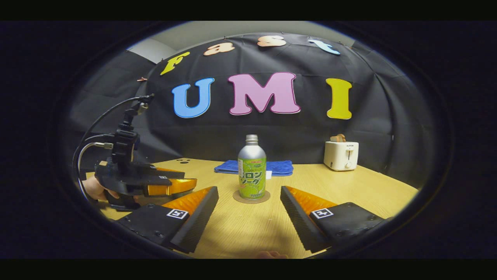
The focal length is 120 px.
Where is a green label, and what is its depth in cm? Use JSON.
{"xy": [251, 167], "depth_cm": 25.9}
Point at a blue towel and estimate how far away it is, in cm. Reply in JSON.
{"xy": [282, 168], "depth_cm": 49.1}
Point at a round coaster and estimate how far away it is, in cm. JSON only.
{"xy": [251, 201], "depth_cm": 27.3}
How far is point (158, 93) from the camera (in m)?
0.656
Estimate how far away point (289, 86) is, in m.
0.547
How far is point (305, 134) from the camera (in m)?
0.587
